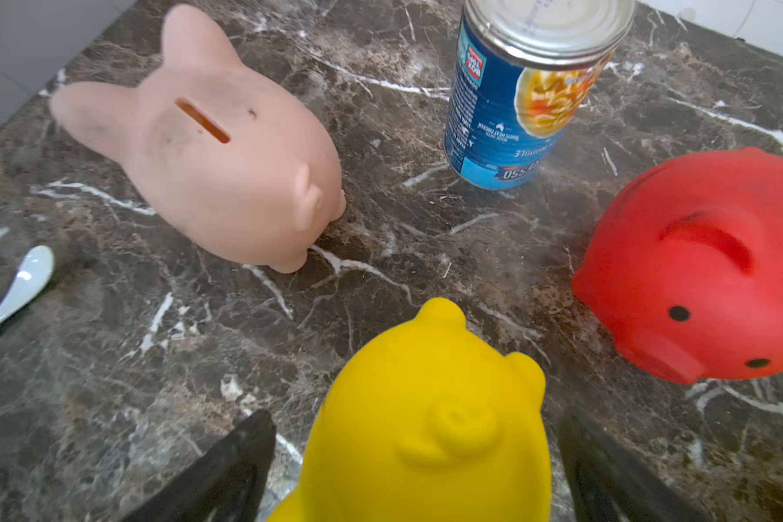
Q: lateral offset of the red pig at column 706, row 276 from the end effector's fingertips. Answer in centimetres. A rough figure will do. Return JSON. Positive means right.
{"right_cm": 12}

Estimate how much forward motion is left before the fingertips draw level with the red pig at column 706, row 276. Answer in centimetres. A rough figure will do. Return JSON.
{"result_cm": 5}

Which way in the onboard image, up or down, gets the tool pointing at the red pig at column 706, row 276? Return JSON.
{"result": "up"}

